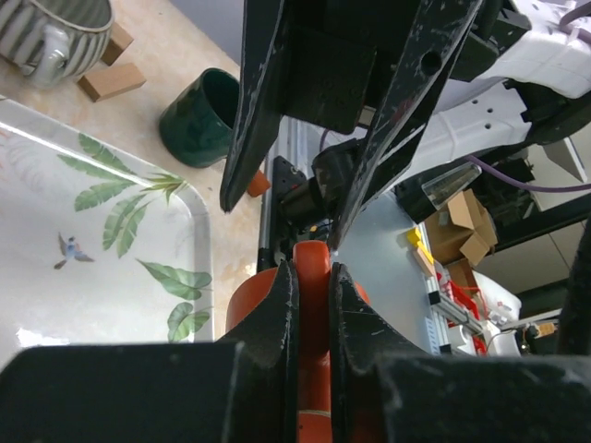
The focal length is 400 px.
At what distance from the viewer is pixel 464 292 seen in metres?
2.99

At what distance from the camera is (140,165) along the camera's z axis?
0.40 meters

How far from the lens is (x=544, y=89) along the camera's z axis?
427 millimetres

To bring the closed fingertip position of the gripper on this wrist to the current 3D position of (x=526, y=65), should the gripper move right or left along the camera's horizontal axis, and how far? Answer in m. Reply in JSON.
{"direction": "right", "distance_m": 0.196}

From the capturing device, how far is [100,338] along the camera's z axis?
0.31 m

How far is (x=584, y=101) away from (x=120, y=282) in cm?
48.9

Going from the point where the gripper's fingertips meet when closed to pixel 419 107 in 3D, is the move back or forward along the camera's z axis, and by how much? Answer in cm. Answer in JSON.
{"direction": "forward", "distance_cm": 3.2}

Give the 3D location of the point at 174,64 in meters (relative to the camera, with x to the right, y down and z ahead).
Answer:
(-0.161, -0.210, 0.540)

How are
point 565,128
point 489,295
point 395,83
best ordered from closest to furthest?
point 395,83, point 565,128, point 489,295

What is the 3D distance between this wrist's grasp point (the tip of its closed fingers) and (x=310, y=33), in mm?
111

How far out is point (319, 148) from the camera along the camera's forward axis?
77.3 cm

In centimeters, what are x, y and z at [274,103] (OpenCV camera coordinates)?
(-0.9, -5.4, 18.5)

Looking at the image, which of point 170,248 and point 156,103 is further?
point 156,103

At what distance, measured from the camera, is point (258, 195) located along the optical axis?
0.54 m

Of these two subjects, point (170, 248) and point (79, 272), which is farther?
point (170, 248)

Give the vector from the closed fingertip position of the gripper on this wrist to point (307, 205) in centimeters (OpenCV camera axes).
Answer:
(1.0, -4.1, 39.5)

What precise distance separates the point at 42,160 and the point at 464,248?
3.19 m

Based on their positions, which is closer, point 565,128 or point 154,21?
point 565,128

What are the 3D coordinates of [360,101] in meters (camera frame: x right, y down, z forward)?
(0.032, -0.059, 0.195)

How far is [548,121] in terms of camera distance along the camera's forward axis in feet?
1.42

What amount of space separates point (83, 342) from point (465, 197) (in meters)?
3.44

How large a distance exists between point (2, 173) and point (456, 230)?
3203 millimetres

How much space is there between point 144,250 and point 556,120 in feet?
1.49

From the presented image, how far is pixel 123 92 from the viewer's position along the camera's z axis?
44.6 cm

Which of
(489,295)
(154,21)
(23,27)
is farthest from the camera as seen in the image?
(489,295)

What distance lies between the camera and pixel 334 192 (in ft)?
1.63
